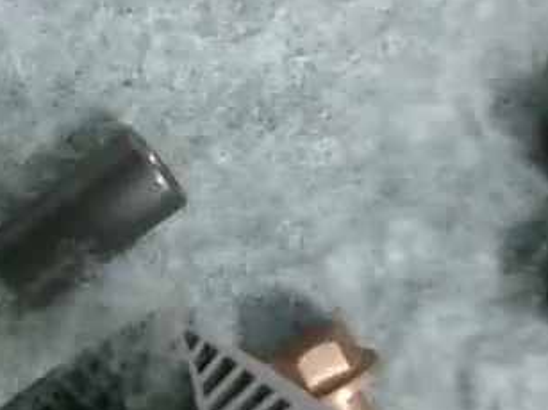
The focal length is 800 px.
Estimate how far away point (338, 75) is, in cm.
14.9
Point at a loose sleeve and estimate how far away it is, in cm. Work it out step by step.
Position in the image: (86, 216)
Opposite edges: (1, 277), (160, 158)
Span in the image = sqrt((160 - 1)^2 + (277 - 158)^2) = 199 px
Real span: about 3.5 cm
Distance = focal length * real span / span in the image = 800 * 3.5 / 199 = 14.1 cm
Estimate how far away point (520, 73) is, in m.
0.15
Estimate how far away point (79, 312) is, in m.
0.15
